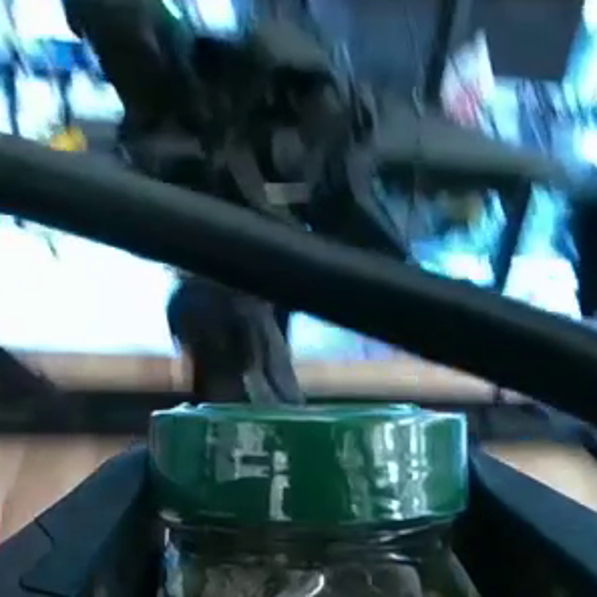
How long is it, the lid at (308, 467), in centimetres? approximately 3.8 cm
